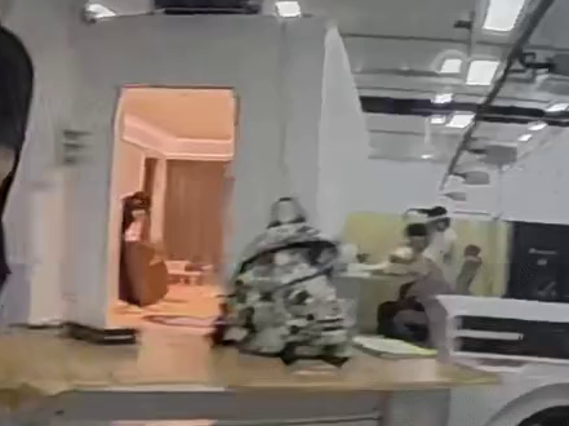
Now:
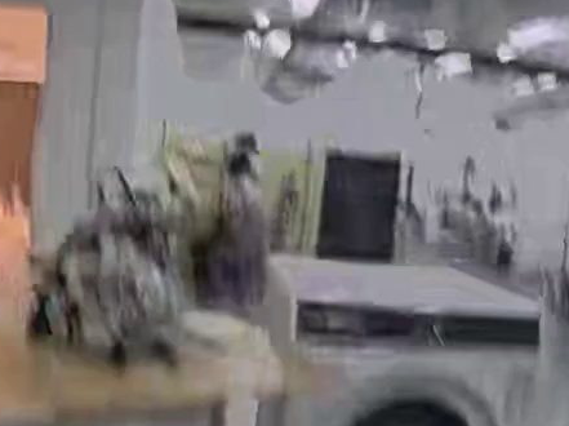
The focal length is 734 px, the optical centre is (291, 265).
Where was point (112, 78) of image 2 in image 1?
[297, 151]
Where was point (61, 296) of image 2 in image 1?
[239, 309]
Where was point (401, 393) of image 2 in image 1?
[556, 400]
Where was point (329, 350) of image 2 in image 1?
[489, 363]
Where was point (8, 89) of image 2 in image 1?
[199, 168]
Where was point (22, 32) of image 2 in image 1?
[210, 114]
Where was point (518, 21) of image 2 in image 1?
out of view
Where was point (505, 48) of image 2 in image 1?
out of view
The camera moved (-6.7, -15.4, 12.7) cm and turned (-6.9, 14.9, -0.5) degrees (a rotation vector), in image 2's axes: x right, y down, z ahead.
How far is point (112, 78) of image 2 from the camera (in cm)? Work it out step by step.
Same point in image 1: (297, 151)
Lens distortion: too large to triangulate
Estimated depth ≈ 614.0 cm
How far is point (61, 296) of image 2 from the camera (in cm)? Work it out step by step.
Same point in image 1: (239, 309)
Lens distortion: too large to triangulate
Estimated depth ≈ 134.7 cm
